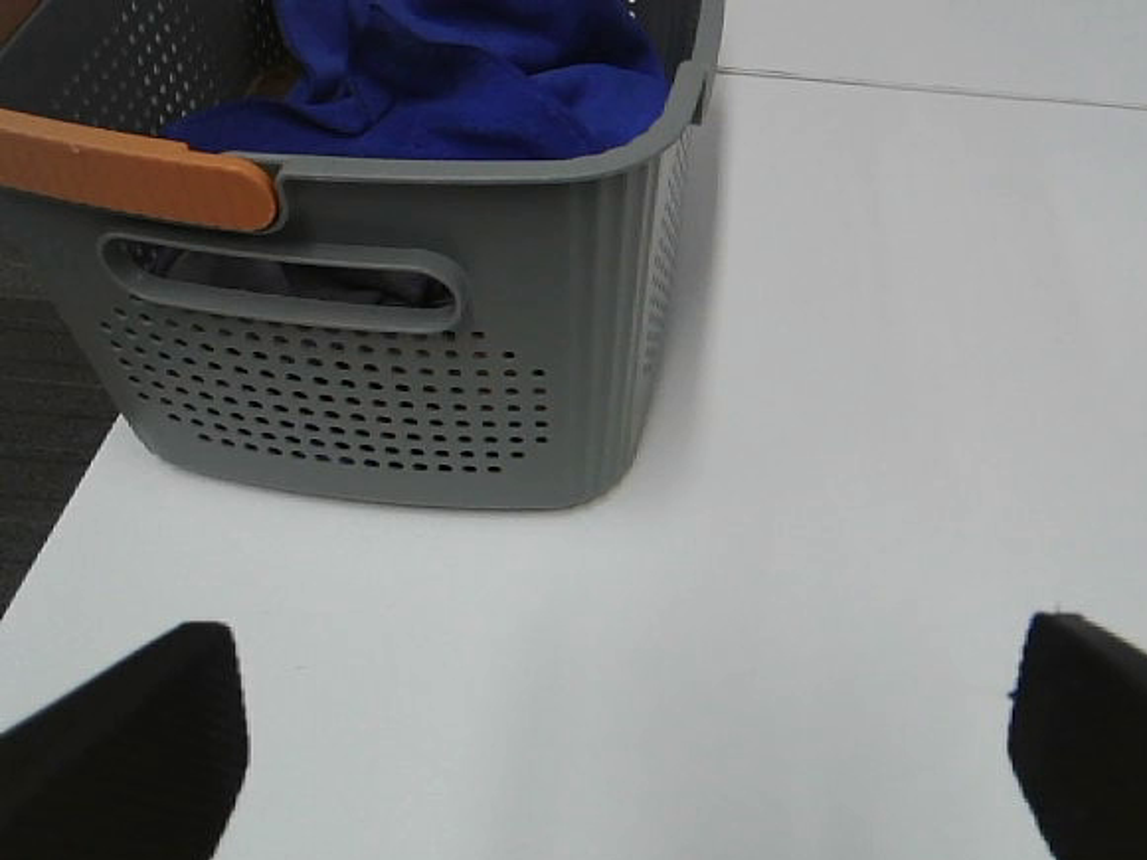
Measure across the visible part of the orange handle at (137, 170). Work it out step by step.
True size ≈ 2.5 cm
Edges: (129, 215), (144, 135)
Size in pixels = √((144 - 129)² + (215 - 135)²) = 81 px
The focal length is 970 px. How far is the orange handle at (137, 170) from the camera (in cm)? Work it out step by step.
Distance from the camera = focal length × true size / size in pixels = 970 × 2.5 / 81 = 29.9 cm
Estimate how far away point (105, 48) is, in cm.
42.9
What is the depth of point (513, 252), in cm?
30.9
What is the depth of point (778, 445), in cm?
47.0
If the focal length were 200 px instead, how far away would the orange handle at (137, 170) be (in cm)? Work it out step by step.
Distance from the camera = focal length × true size / size in pixels = 200 × 2.5 / 81 = 6.2 cm
